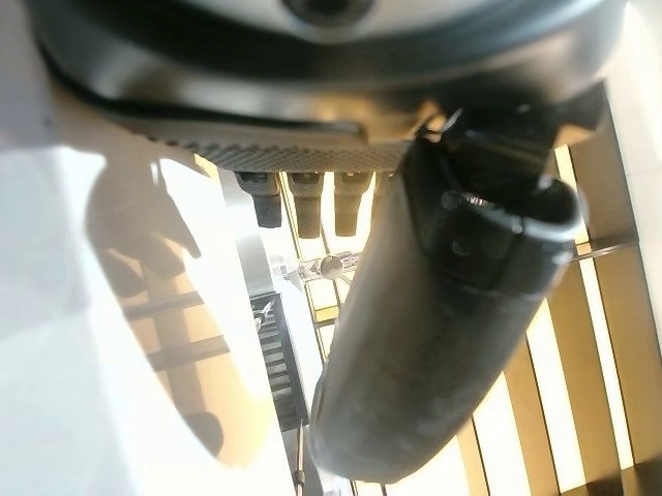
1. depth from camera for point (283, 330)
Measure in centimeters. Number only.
50.5
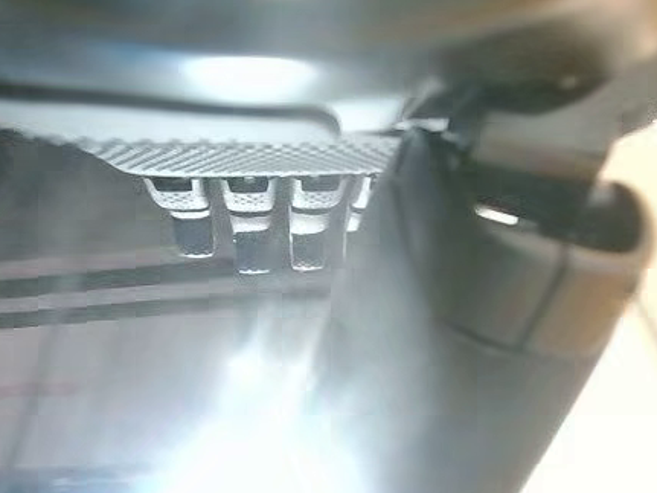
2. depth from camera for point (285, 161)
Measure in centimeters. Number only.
7.9
